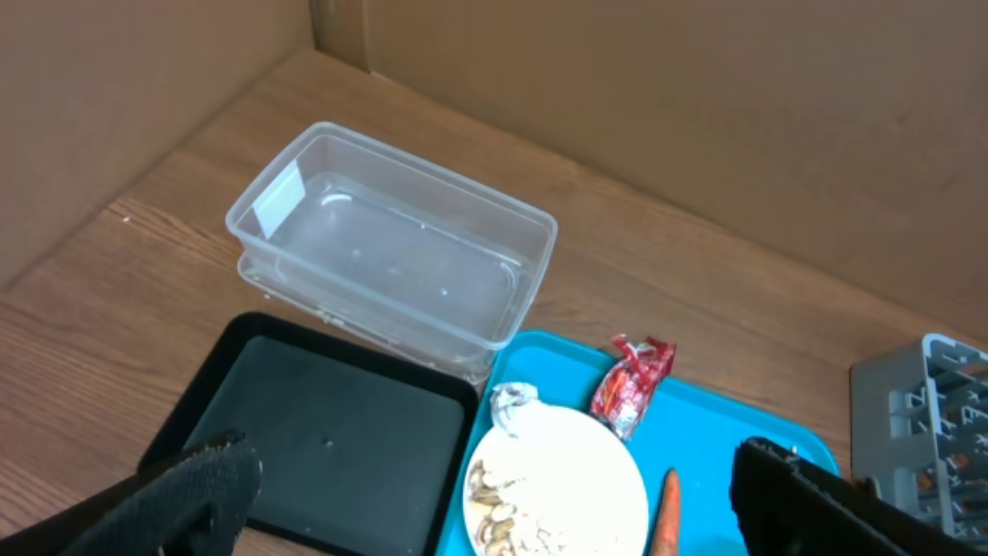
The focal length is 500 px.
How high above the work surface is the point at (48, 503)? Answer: Roughly 0.0 cm.
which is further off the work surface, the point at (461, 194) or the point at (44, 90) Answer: The point at (44, 90).
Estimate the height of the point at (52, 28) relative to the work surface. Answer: Roughly 19.2 cm.
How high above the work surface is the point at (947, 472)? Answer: Roughly 10.0 cm.
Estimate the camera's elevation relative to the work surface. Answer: Roughly 53.0 cm.
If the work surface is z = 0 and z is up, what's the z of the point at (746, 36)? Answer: Roughly 26.3 cm.
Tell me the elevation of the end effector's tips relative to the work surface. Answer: Roughly 43.3 cm.
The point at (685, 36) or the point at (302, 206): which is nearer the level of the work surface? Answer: The point at (302, 206).
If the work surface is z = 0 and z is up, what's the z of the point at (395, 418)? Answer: Roughly 0.0 cm.
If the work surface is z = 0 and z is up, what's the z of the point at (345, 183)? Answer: Roughly 2.1 cm.
